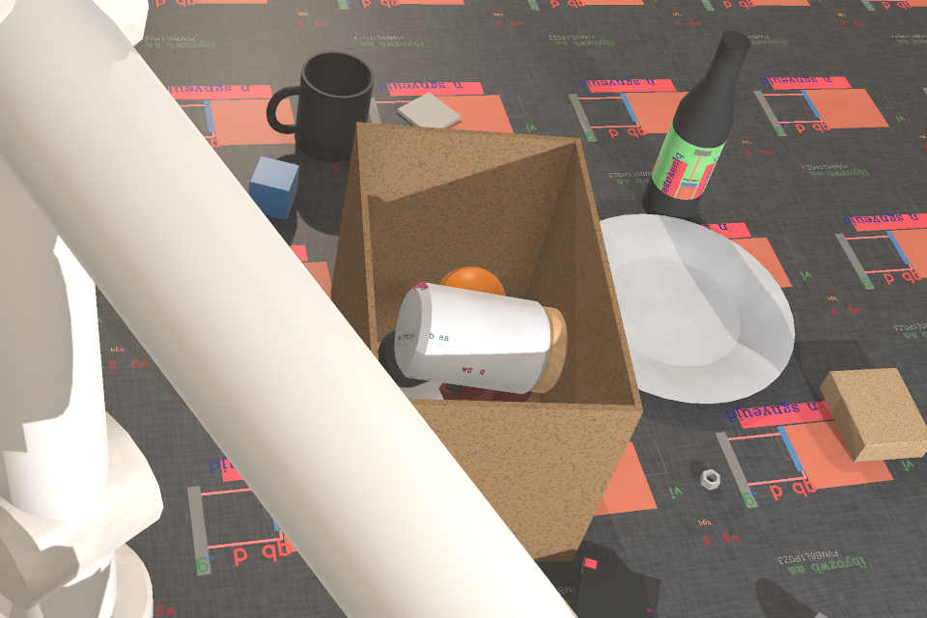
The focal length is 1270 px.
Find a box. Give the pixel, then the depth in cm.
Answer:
(875, 414), 123.8 cm

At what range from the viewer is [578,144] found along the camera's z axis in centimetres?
112.6

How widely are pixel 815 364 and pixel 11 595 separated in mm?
819

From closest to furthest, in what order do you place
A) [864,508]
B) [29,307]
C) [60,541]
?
1. [29,307]
2. [60,541]
3. [864,508]

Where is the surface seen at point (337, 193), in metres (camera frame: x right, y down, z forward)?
(-0.133, -0.122, 1.346)

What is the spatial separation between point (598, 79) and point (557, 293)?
48.2 cm

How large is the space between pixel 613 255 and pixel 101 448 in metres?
0.685

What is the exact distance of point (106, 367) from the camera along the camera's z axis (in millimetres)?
1147

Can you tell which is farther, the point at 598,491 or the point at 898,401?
the point at 898,401

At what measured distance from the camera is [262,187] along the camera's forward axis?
50.35 inches

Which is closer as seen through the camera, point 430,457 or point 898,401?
point 430,457

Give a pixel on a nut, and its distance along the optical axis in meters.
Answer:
(713, 476), 1.184 meters

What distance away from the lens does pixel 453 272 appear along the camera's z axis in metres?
1.089

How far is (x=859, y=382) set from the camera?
1262mm

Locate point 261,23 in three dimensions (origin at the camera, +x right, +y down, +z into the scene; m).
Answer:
(-0.241, -0.339, 1.511)

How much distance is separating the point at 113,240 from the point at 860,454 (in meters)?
0.894

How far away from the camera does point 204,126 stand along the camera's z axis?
54.20 inches

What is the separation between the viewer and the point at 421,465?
1.669 feet

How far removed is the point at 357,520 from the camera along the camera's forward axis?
0.497m
